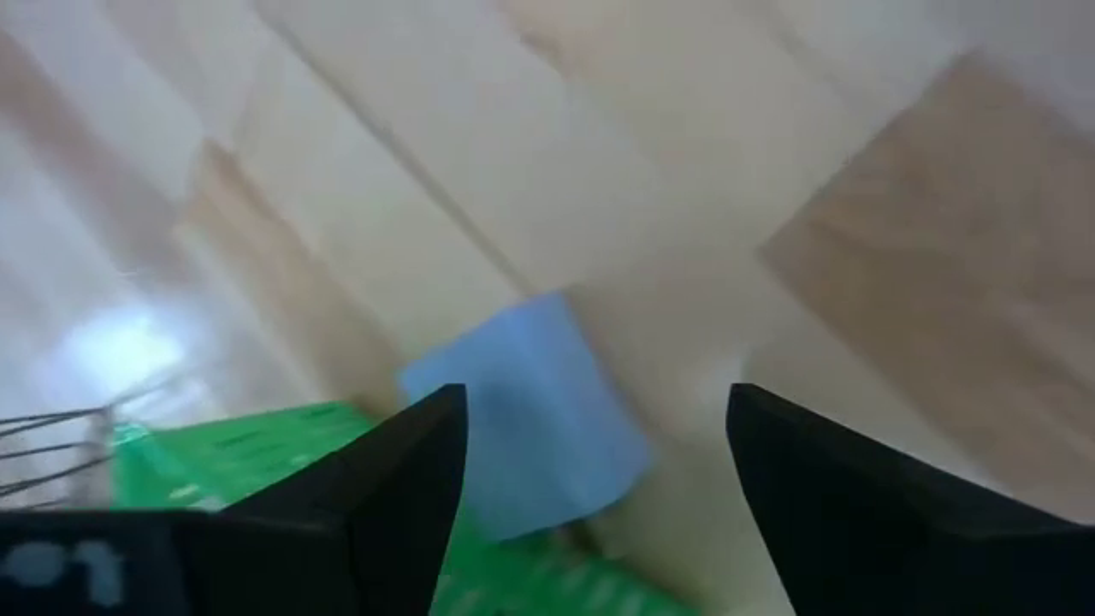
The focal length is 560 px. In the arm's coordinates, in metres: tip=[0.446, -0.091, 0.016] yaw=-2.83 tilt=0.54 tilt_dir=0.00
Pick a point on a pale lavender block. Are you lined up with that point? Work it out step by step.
Pale lavender block: pixel (532, 411)
Where the gripper would land: (639, 383)
Error right in the picture ≈ -0.018 m
Error up in the picture ≈ -0.005 m
Picture right, in the arm's axes = (cos(yaw), sin(yaw)) = (cos(-2.83), sin(-2.83)) = (-0.952, -0.307)
Picture up, in the arm's axes = (-sin(yaw), cos(yaw)) = (0.307, -0.952)
Move = error right × picture right + error up × picture up = -0.018 × (-0.952, -0.307) + (-0.005) × (0.307, -0.952) = (0.016, 0.010) m
Target = tip + move = (0.446, -0.091) + (0.016, 0.010) = (0.462, -0.081) m
Length of the move = √(0.016² + 0.010²) = 0.019 m
Lined up (within 0.02 m)? 0.019 < 0.02, so yes
